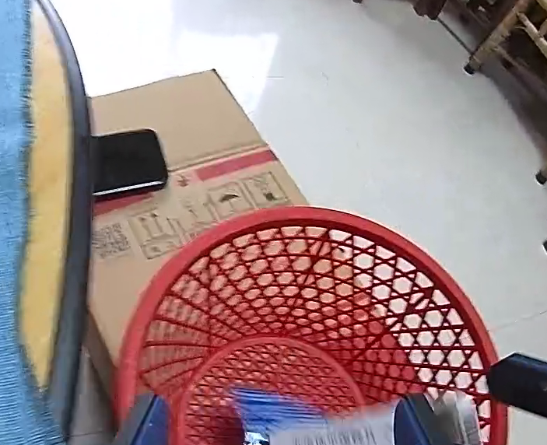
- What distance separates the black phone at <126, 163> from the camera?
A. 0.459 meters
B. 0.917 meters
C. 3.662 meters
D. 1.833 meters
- A
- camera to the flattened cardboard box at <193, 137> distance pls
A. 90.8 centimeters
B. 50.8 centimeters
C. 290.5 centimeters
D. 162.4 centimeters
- B
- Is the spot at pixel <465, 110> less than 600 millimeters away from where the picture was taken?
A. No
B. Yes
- A
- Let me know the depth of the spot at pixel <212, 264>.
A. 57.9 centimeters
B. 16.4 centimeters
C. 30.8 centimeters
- C
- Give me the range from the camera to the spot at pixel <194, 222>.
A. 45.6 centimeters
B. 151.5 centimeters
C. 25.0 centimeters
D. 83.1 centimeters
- A
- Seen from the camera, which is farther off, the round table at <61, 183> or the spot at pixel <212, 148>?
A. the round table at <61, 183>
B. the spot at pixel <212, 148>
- B
